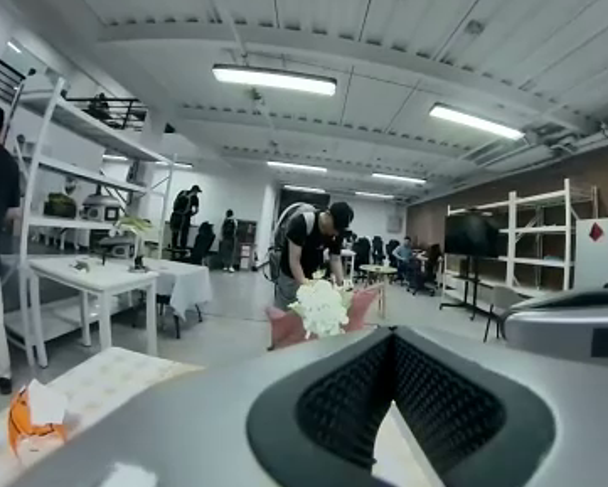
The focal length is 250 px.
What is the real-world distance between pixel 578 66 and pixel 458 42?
1284mm

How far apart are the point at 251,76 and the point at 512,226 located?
383.6cm

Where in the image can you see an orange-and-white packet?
(32,417)

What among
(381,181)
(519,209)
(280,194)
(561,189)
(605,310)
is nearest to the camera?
(605,310)

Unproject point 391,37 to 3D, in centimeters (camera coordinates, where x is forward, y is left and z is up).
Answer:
(172.0, -65.9, 182.8)

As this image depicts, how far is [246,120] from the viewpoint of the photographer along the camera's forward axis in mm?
3948

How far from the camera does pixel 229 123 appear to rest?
3985 mm

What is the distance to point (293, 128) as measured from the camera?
392.3 cm

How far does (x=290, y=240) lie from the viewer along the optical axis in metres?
1.93

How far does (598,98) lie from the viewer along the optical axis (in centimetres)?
126.5

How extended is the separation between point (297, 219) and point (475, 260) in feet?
11.31

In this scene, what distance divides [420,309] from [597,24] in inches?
176.75

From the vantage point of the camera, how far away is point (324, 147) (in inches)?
191.79

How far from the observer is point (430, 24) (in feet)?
4.68

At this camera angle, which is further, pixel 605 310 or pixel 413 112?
pixel 413 112

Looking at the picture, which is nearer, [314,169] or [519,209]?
[519,209]

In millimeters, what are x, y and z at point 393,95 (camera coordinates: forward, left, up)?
(2691, -1024, 1858)

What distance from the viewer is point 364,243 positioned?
5.21m
